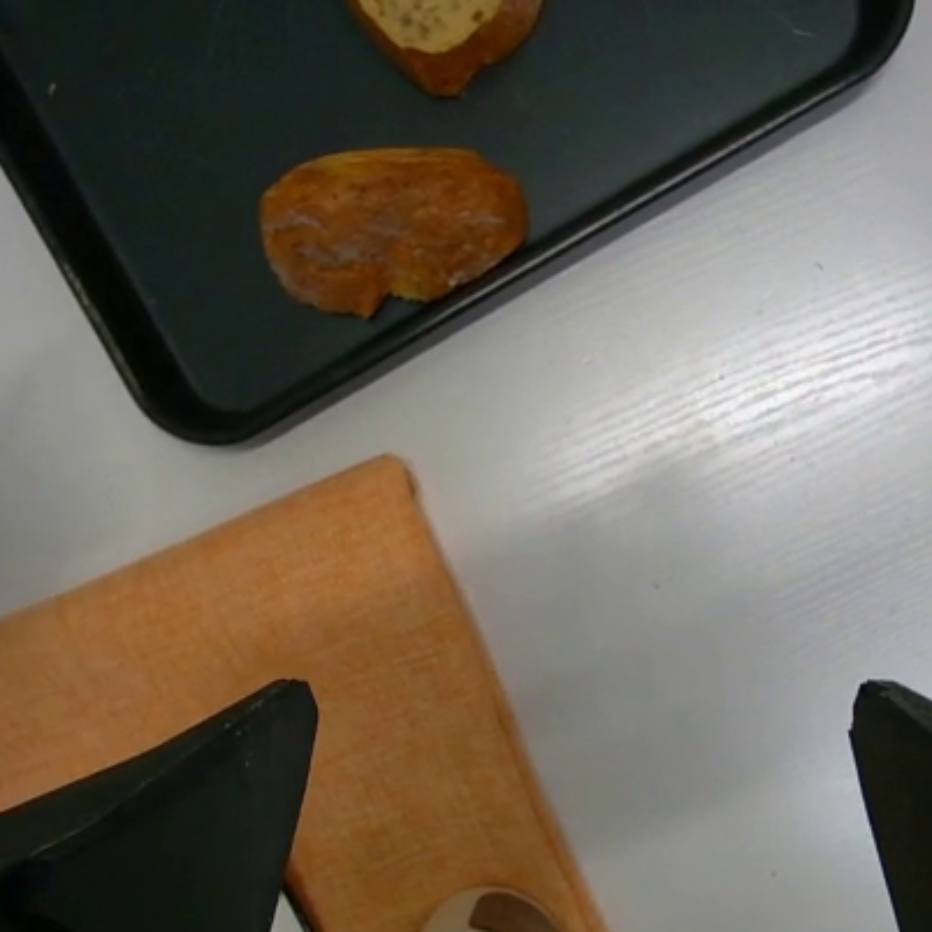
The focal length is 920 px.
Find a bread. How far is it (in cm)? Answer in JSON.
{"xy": [406, 221], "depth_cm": 34.7}
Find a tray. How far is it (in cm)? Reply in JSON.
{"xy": [140, 121], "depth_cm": 37.4}
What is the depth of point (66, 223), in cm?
36.7
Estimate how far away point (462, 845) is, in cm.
38.4
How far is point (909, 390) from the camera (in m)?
0.36
